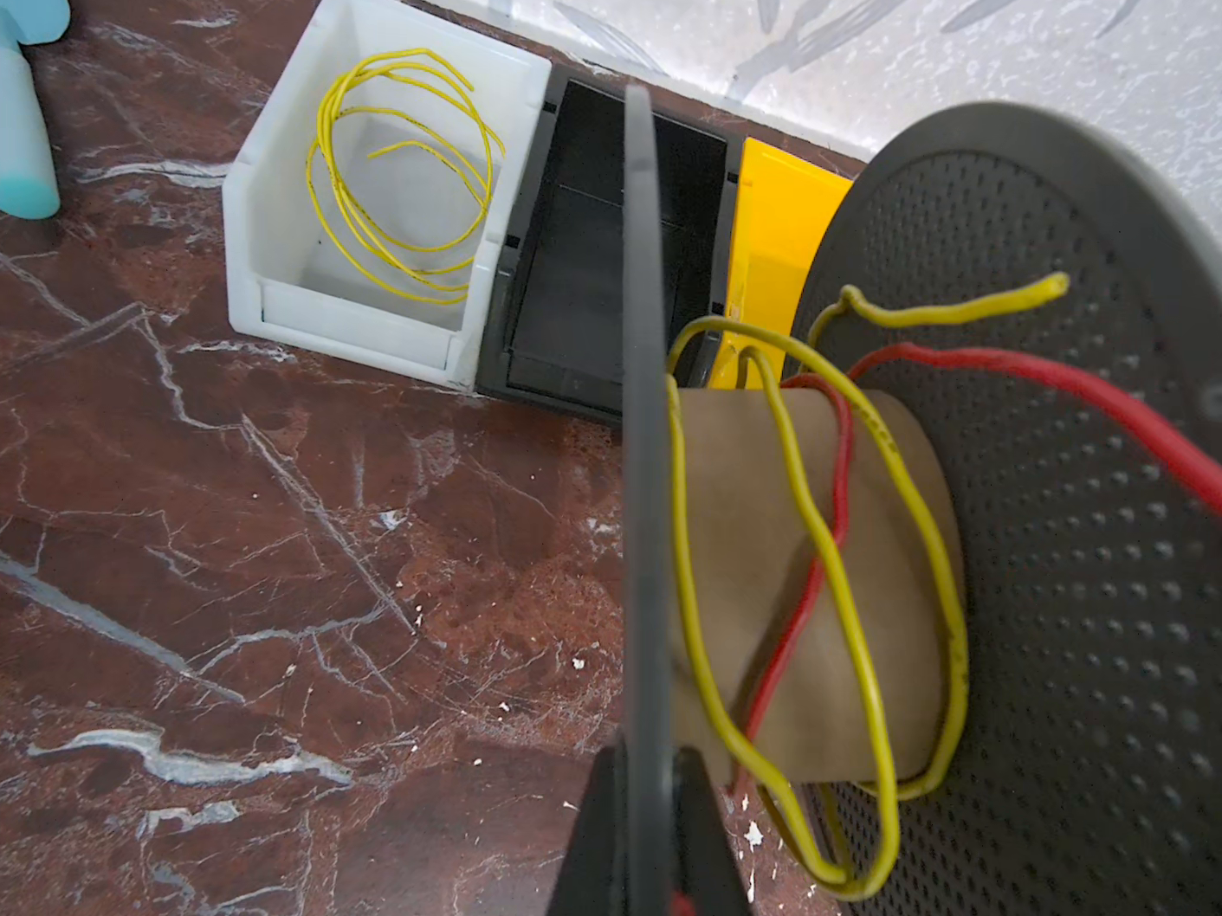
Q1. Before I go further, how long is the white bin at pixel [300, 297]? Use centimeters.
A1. around 18.5 cm

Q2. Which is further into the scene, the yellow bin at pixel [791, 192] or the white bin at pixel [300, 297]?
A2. the yellow bin

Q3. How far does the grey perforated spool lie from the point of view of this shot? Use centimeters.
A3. around 7.7 cm

